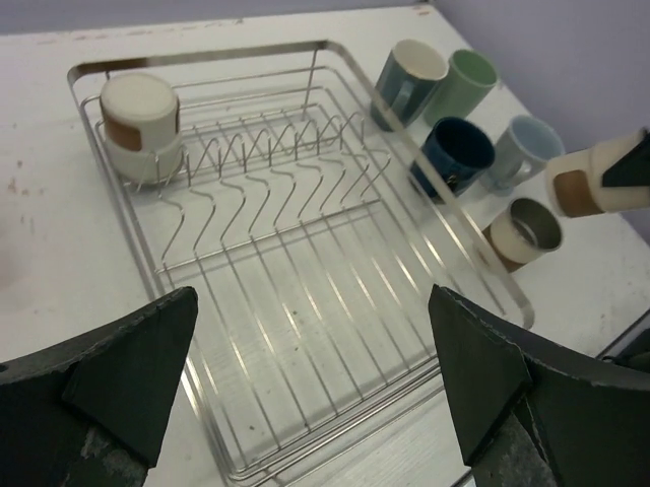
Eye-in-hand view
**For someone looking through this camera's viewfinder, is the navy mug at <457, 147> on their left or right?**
right

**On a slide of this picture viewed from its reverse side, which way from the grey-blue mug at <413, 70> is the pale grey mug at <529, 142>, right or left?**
left

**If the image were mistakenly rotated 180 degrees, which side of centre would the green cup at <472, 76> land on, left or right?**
left

